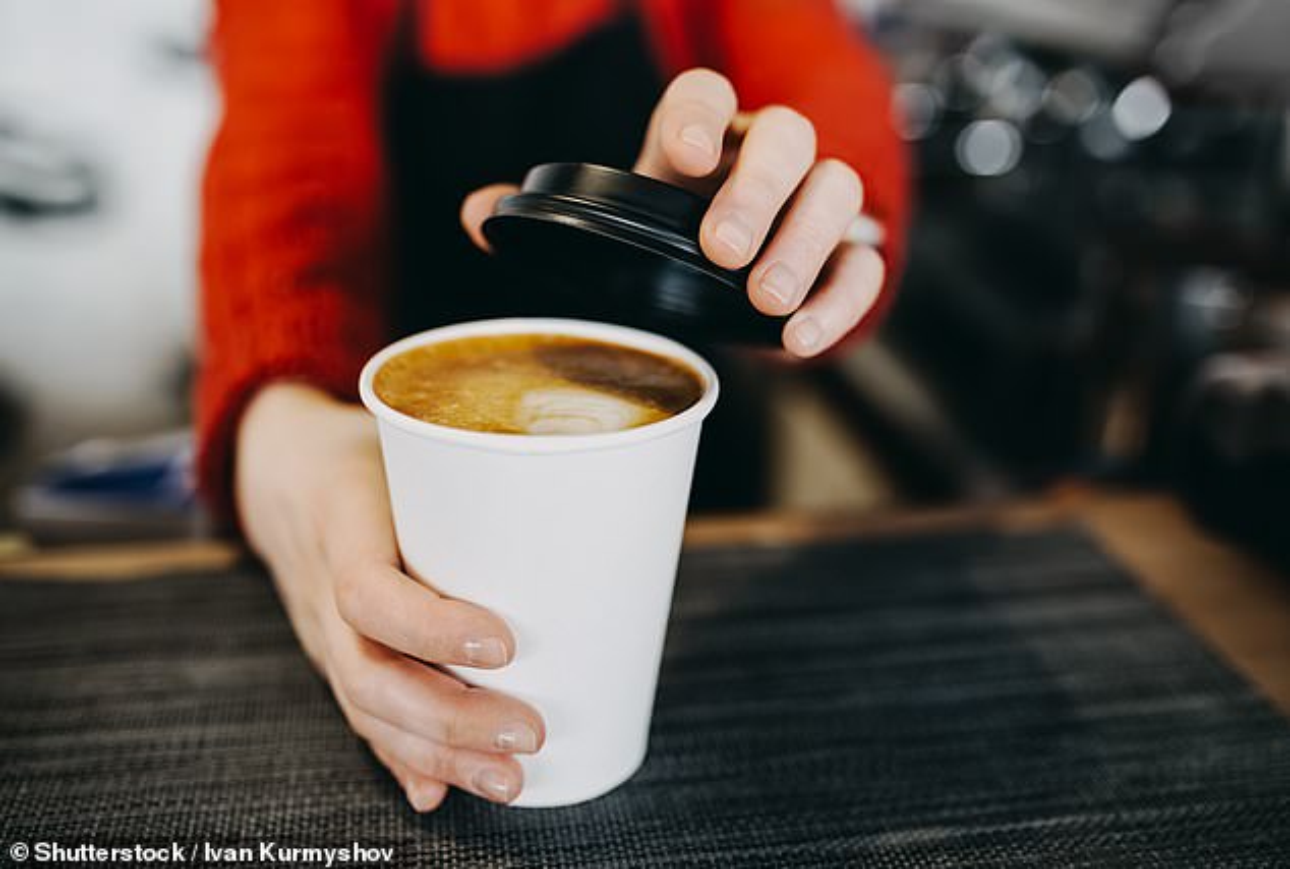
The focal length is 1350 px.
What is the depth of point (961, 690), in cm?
42.6
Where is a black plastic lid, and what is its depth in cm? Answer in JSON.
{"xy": [623, 253], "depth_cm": 35.3}
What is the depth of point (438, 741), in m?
0.356
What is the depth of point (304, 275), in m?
0.485
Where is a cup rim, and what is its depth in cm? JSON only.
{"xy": [542, 440], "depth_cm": 31.9}
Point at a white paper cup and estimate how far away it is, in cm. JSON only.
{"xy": [556, 556], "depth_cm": 33.8}
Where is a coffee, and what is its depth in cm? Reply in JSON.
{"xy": [536, 383], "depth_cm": 37.4}
